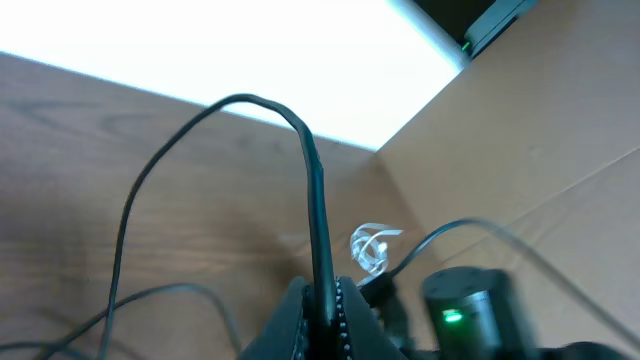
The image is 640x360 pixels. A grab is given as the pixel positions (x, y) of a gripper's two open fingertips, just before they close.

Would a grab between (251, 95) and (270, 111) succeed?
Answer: No

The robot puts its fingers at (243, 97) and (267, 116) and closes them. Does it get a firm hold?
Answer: Yes

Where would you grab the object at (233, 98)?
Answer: [[217, 74], [260, 109]]

